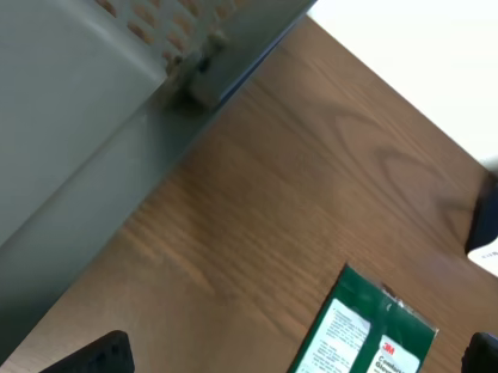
**Question:** How far forward must the end effector still travel before its fingertips draw level with the green packet?
1: 221 mm 2: 350 mm
**Answer:** 1

**Question:** How far laterally do the gripper fingers have to travel to be aligned with the green packet?
1: right 56 mm 2: left 56 mm
**Answer:** 1

